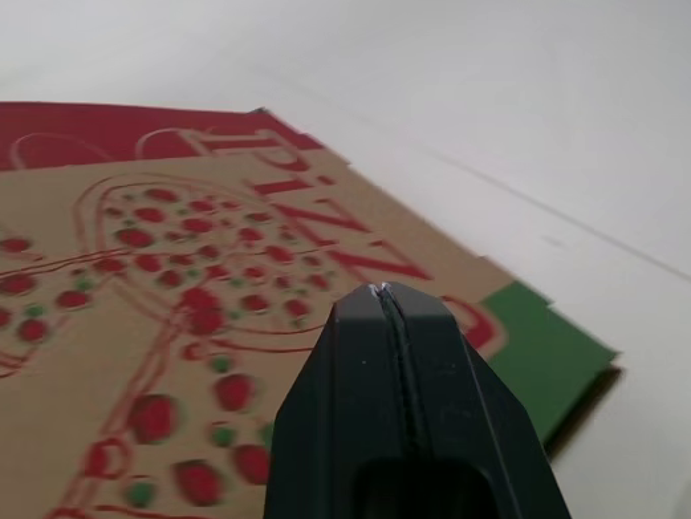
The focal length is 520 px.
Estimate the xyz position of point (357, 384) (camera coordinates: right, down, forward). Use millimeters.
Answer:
(1, 16, 66)

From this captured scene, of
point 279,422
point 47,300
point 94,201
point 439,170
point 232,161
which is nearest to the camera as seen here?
point 279,422

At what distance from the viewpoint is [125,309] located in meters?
0.14

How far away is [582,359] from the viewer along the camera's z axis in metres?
0.18

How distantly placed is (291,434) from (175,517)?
2.20 inches

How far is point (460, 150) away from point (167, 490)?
0.888 feet

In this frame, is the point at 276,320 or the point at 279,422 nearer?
the point at 279,422

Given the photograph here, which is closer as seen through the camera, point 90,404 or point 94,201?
point 90,404

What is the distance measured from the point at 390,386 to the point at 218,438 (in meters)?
0.07

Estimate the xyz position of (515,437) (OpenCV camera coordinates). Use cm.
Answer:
(2.0, 2.1, 6.3)

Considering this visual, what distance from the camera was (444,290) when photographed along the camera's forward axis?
18.7 cm

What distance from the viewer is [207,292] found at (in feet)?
0.51

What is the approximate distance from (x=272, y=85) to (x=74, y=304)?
0.26 meters

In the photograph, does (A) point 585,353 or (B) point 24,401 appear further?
(A) point 585,353

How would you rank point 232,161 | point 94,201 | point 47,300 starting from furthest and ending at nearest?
point 232,161 > point 94,201 > point 47,300

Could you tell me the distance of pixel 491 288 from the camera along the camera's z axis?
196 millimetres

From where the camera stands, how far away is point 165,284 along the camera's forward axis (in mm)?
153

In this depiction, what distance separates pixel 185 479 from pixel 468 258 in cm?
13.9

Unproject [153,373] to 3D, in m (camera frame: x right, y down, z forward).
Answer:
(-0.047, 0.028, 0.128)

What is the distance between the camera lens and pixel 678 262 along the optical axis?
0.27 m

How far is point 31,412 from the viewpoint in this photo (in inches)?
4.40

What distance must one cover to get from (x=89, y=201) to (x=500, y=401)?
0.508 ft

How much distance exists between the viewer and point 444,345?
0.238 feet
